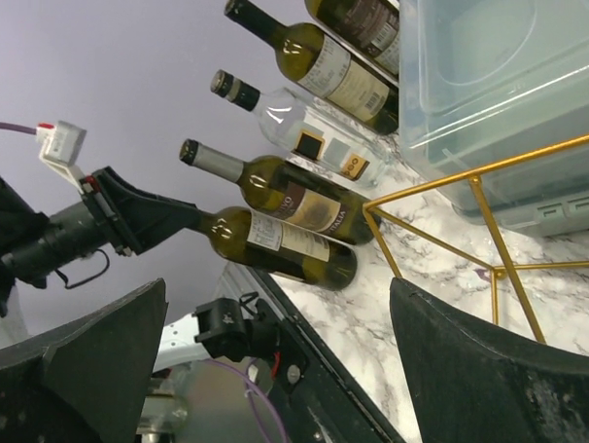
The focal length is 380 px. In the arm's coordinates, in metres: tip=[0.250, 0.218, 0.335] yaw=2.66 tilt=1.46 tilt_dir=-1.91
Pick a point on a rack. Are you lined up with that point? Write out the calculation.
Rack: pixel (497, 275)
Spot straight below the gripper: (576, 373)
Offset right in the image ≈ -0.037 m
Offset up in the image ≈ 0.104 m
Image right, in the arm's axes = (cos(yaw), sin(yaw)) = (cos(2.66), sin(2.66)) = (-0.886, 0.463)
Image up, in the arm's axes = (-sin(yaw), cos(yaw)) = (-0.463, -0.886)
Move = offset right · image right + offset up · image up = -0.037 · (-0.886, 0.463) + 0.104 · (-0.463, -0.886) = (-0.015, -0.109) m
Target = tip + move = (0.250, 0.218) + (-0.015, -0.109) = (0.235, 0.109) m
Length of the move = √((-0.015)² + (-0.109)²) = 0.110 m
Lined up (within 0.02 m)? 0.110 ≥ 0.02, so no
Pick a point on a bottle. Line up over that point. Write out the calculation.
Bottle: pixel (311, 58)
Spot straight below the gripper: (576, 373)
Offset right in the image ≈ -0.105 m
Offset up in the image ≈ 0.371 m
Image right, in the arm's axes = (cos(yaw), sin(yaw)) = (cos(2.66), sin(2.66)) = (-0.886, 0.463)
Image up, in the arm's axes = (-sin(yaw), cos(yaw)) = (-0.463, -0.886)
Move = offset right · image right + offset up · image up = -0.105 · (-0.886, 0.463) + 0.371 · (-0.463, -0.886) = (-0.079, -0.377) m
Target = tip + move = (0.250, 0.218) + (-0.079, -0.377) = (0.171, -0.159) m
Length of the move = √((-0.079)² + (-0.377)²) = 0.385 m
Lined up before the move (within 0.02 m)? 0.385 ≥ 0.02, so no
